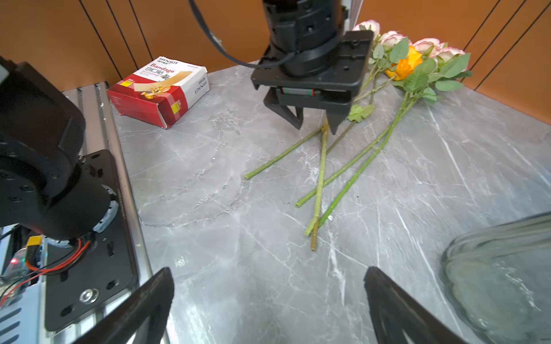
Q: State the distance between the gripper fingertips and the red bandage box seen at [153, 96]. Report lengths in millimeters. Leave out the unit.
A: 323
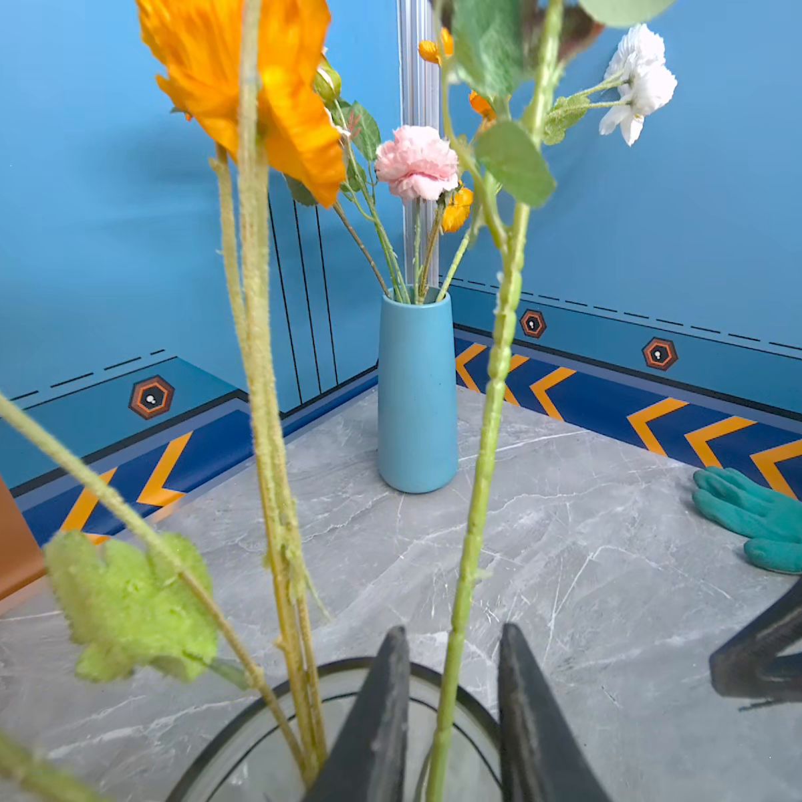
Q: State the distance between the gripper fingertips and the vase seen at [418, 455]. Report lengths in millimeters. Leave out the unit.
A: 416
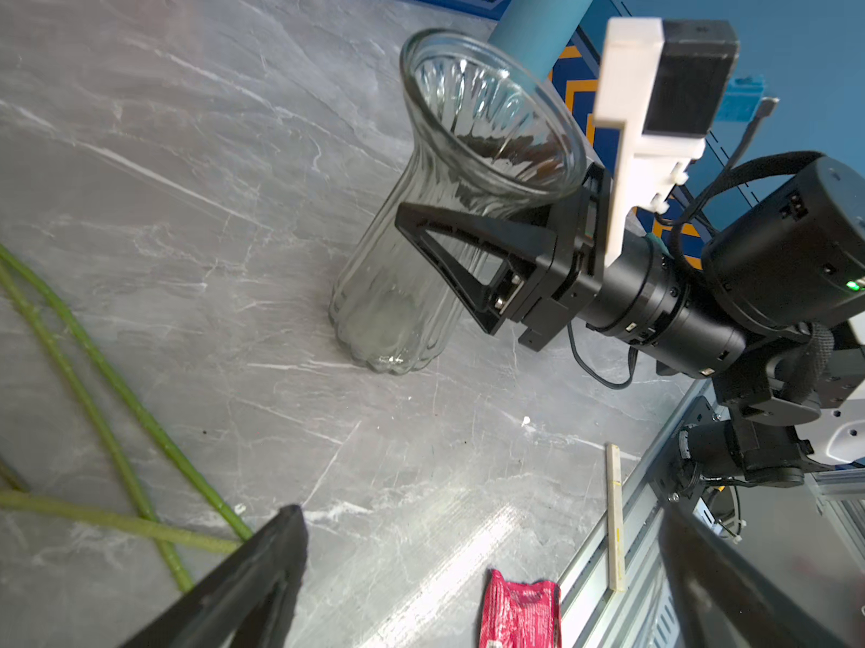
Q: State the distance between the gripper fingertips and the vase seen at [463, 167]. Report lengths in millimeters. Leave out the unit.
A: 144
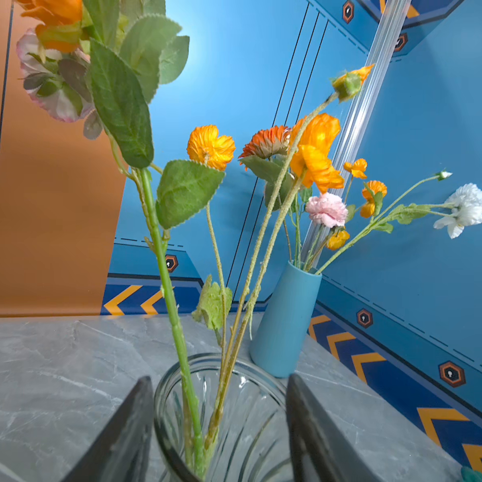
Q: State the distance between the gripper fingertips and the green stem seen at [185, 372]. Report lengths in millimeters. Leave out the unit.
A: 81
